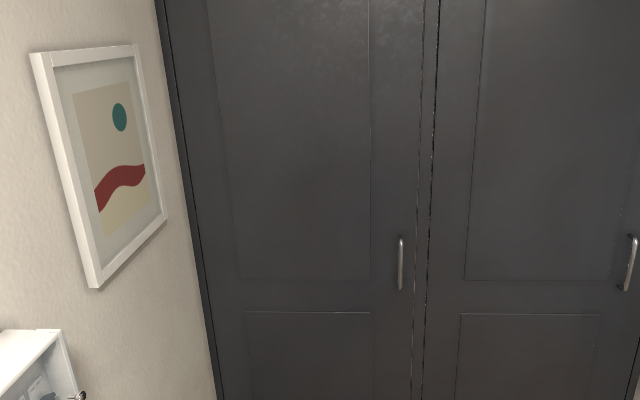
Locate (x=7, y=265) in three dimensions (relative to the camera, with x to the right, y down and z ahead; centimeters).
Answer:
(-55.8, 11.7, 81.4)

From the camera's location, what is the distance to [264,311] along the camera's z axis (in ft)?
5.87

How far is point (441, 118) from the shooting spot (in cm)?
147.5

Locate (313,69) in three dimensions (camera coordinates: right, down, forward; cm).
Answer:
(-2.1, -41.4, 144.5)

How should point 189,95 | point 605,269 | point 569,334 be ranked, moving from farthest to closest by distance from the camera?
1. point 569,334
2. point 605,269
3. point 189,95

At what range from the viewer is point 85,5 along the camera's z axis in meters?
1.06

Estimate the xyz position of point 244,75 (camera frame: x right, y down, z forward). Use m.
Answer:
(-0.243, -0.401, 1.468)

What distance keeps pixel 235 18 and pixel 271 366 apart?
1336 mm

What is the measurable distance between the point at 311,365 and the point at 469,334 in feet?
2.10

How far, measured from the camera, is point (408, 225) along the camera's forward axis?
161.7cm

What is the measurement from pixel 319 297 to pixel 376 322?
24.5cm

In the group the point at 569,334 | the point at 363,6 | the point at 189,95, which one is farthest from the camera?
the point at 569,334

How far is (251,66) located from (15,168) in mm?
797

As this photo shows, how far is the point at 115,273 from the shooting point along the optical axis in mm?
1172

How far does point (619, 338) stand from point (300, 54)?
1564mm

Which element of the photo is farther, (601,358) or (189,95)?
(601,358)

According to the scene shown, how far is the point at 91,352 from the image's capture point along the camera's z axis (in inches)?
41.88

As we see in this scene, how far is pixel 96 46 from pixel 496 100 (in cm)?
114.7

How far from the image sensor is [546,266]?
1.63 m

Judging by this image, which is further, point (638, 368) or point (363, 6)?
point (638, 368)

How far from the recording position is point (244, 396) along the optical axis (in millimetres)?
1958

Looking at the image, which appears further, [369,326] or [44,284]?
[369,326]

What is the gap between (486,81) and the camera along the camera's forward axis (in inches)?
55.81
